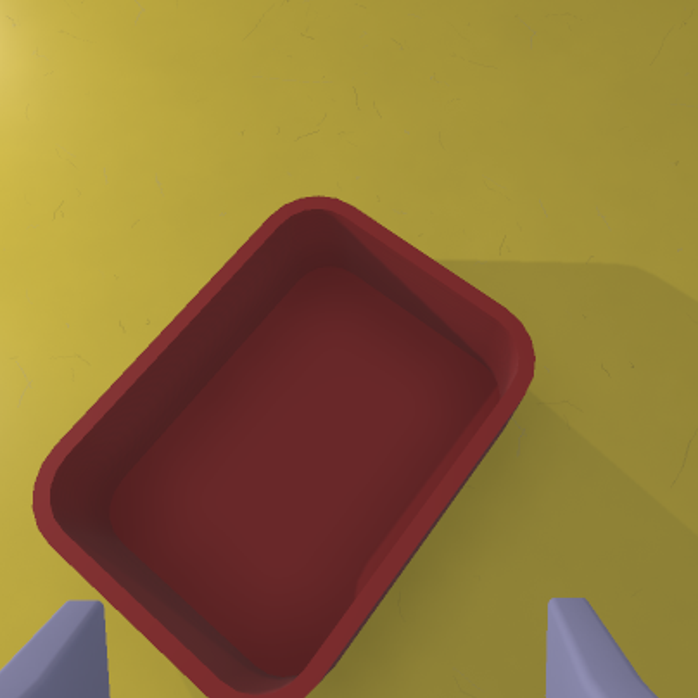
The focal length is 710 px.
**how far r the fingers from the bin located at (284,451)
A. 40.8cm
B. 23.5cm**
B

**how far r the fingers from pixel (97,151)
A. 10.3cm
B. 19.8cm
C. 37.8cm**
C

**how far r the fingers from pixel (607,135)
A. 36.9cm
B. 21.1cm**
A

